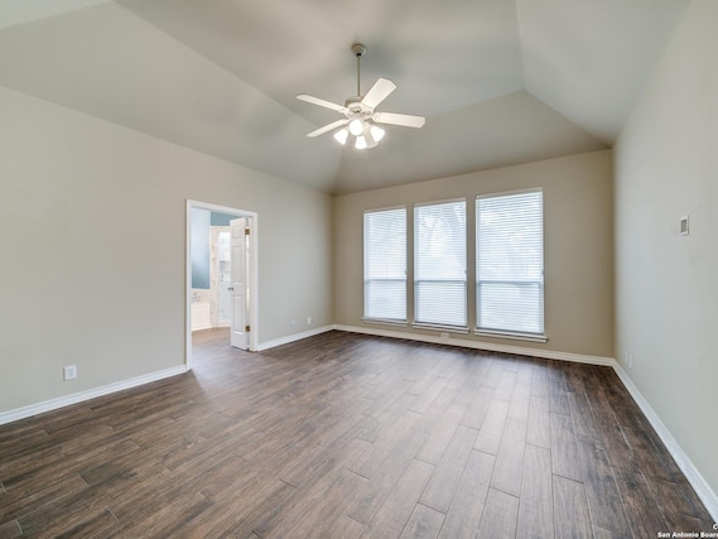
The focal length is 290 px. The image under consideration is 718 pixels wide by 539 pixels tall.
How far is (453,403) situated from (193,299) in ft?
20.8

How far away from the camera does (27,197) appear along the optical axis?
2.68 m

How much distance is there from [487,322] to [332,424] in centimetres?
321

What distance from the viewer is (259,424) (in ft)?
8.13

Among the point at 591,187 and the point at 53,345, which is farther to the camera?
the point at 591,187

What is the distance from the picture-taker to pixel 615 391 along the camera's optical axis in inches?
118

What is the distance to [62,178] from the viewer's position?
9.42ft

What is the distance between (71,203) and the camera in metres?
2.93

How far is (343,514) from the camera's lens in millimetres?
1555

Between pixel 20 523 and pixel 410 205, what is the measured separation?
5.35 m

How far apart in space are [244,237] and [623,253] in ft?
17.1

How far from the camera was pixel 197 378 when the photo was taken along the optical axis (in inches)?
141

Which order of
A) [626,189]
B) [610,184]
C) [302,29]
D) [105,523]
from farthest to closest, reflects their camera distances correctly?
[610,184]
[626,189]
[302,29]
[105,523]

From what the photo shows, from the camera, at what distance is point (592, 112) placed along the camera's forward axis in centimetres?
319

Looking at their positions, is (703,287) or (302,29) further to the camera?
(302,29)

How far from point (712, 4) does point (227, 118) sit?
4163mm

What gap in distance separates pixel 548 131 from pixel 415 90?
74.7 inches

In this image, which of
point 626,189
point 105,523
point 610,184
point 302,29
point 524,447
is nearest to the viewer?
point 105,523

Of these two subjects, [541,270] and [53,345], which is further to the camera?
[541,270]

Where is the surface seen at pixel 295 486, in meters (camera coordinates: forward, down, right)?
(1.76, 1.33, -0.38)

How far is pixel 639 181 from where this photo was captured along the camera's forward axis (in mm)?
2745

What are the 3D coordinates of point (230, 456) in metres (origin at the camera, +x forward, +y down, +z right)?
(2.07, 1.33, -0.92)

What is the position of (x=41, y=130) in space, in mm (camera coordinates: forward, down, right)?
(2753, -1310, -2998)
